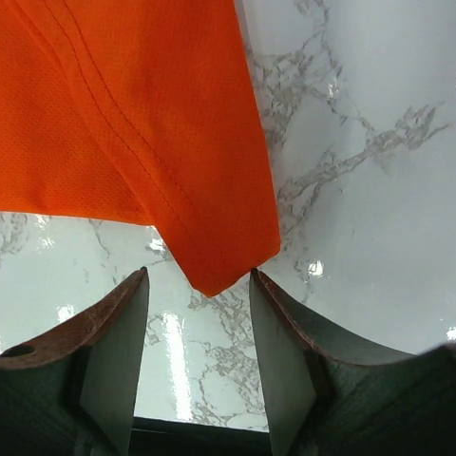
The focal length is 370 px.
the orange t-shirt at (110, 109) distance (gripper tips) (cm) = 7.2
